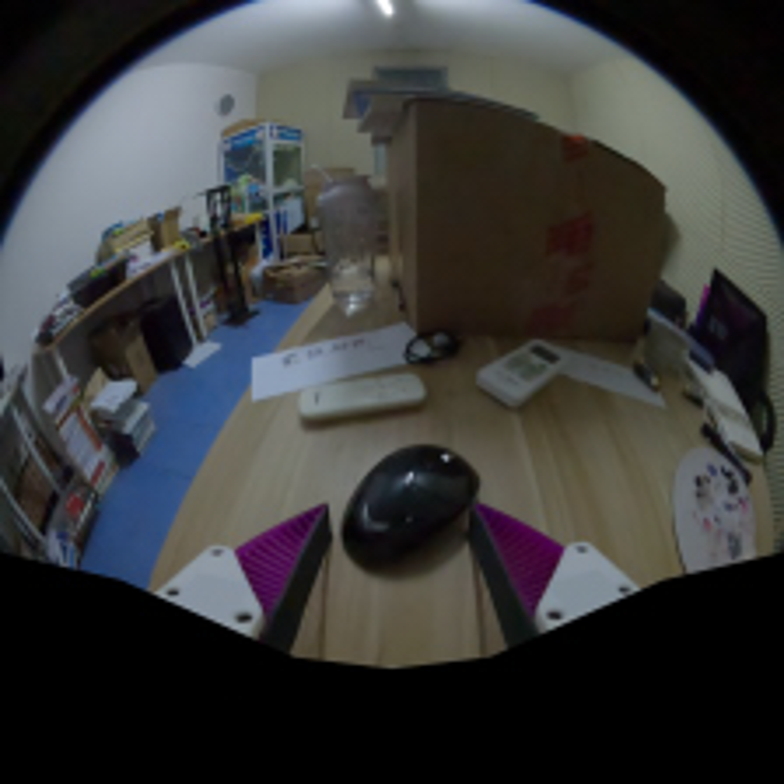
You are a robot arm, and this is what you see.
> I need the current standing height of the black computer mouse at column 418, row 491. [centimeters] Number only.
4.4
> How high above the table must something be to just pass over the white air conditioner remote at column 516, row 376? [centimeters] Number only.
1.9
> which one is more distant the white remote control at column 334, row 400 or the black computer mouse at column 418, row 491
white remote control
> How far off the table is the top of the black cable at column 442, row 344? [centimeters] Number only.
1.9
